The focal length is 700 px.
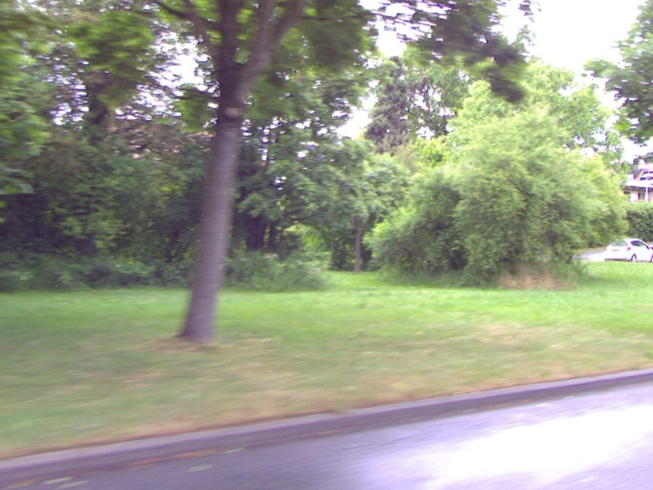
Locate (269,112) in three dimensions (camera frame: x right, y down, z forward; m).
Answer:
(-0.83, -1.86, 10.06)

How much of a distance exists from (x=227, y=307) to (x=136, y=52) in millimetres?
4363

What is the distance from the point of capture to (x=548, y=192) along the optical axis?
2269 cm

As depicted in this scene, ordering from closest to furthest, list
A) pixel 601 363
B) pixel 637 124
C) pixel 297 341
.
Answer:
pixel 601 363 → pixel 297 341 → pixel 637 124

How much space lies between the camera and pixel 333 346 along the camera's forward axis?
8.02 metres

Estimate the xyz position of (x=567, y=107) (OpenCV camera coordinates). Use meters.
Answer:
(12.84, -7.12, 38.07)

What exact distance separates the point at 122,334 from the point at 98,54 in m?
4.24

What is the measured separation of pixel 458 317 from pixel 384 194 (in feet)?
62.8

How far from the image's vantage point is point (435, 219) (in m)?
24.3

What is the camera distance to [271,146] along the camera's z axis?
18.2 m

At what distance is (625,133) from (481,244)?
6921 mm

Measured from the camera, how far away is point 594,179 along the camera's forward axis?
2675 cm

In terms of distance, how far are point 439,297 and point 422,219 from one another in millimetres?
9775

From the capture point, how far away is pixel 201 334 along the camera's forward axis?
796cm

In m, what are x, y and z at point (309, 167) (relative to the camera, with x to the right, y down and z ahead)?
(-0.47, -2.00, 18.73)

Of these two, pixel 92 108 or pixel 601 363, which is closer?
pixel 601 363

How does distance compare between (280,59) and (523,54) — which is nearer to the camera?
(523,54)

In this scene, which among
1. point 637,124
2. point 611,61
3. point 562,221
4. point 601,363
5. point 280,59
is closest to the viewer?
point 601,363

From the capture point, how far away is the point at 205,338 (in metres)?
7.87

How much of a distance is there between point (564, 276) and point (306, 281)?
31.5 feet

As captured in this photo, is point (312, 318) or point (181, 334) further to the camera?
point (312, 318)

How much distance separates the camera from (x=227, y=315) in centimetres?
1069

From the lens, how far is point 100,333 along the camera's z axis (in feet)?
27.2
